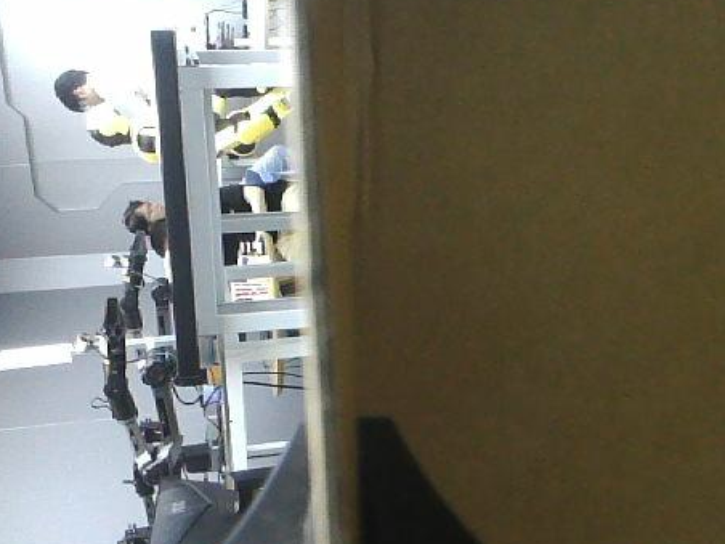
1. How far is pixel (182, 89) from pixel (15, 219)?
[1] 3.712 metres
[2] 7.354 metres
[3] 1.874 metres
[1]
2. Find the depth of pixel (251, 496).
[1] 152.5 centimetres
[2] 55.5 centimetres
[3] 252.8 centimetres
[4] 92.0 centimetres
[1]
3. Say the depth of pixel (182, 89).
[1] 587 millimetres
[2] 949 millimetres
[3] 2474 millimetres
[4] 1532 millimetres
[4]
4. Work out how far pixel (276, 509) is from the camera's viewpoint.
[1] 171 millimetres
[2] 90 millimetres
[2]
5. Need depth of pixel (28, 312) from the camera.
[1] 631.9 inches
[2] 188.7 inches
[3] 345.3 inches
[2]
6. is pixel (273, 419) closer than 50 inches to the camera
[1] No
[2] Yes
[1]
